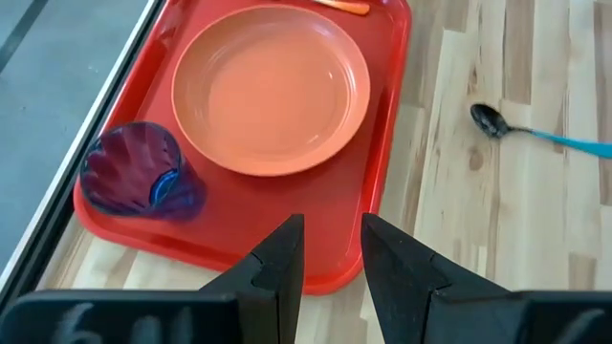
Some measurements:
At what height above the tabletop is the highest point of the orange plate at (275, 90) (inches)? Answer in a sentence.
Its top is 1.4 inches up.
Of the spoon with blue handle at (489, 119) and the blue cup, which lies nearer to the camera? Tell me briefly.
Looks like the blue cup.
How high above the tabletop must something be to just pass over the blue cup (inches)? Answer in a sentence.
Its top is 4.4 inches up.
